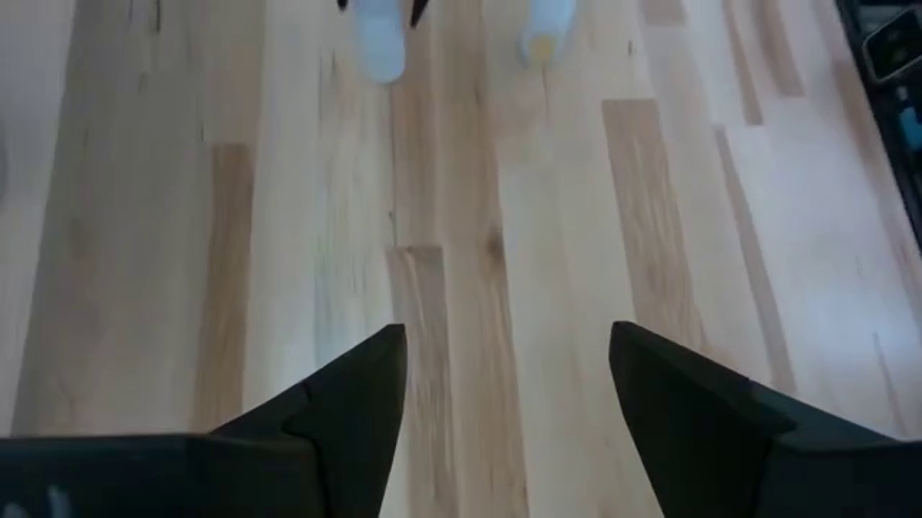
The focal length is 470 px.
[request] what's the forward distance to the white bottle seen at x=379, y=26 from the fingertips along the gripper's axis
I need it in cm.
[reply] 24 cm
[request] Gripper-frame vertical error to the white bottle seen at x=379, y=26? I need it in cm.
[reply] up by 10 cm
